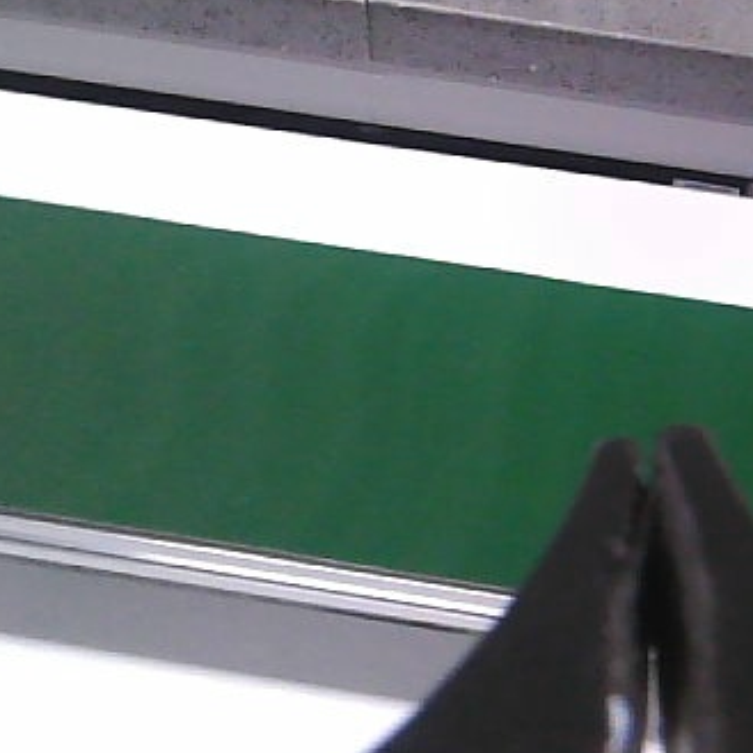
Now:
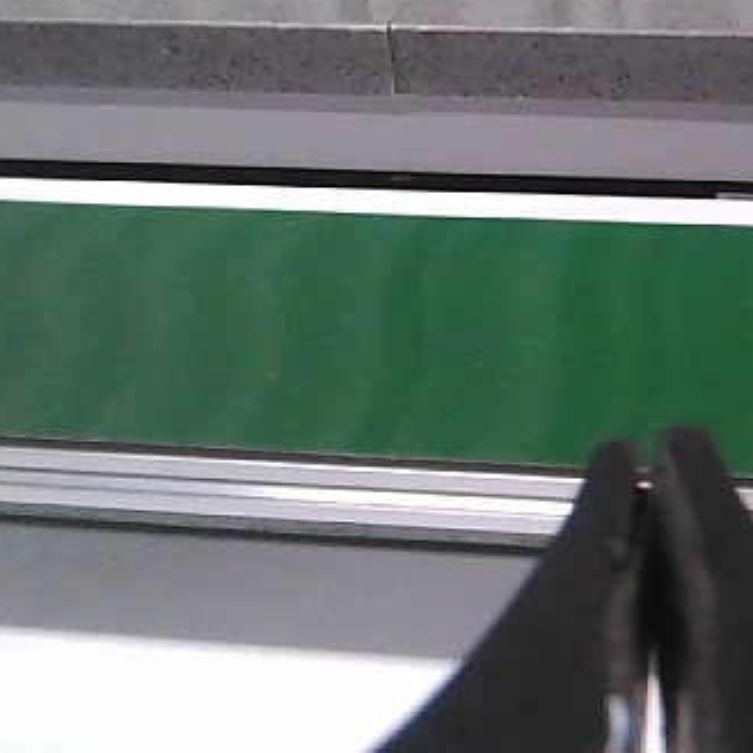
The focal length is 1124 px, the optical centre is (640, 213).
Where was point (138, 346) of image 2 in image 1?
[130, 406]
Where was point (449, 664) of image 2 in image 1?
[399, 704]
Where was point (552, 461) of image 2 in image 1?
[501, 580]
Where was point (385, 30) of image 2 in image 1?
[363, 2]
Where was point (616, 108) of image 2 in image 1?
[585, 96]
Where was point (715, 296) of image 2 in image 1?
[658, 387]
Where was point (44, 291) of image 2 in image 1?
[37, 325]
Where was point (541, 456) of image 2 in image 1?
[491, 573]
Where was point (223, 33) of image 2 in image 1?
out of view
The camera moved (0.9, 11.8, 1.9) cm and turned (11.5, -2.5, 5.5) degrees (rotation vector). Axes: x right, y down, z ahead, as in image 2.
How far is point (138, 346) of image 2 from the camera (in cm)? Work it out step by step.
In image 1: (130, 406)
Lens distortion: small
Corrected for the turn = (130, 406) rotated by (-11.5, 2.5, -5.5) degrees = (192, 693)
Disparity in y = 693 - 346 = 347 px
Pixels from centre = 693 - 213 = 480 px
Depth = (focal length * move down - pixels from centre * move ahead) / disparity = (1124 * 11.8 - 480 * 1.9) / 347 = (13263.2 - 912) / 347 = 12351.2 / 347 = 35.6 cm
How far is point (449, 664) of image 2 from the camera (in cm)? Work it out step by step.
In image 1: (399, 704)
Lens distortion: small
Corrected for the turn = (399, 704) rotated by (-11.5, 2.5, -5.5) degrees = (489, 1019)
Disparity in y = 1019 - 664 = 355 px
Pixels from centre = 1019 - 213 = 806 px
Depth = (focal length * move down - pixels from centre * move ahead) / disparity = (1124 * 11.8 - 806 * 1.9) / 355 = (13263.2 - 1531.4) / 355 = 11731.8 / 355 = 33.0 cm
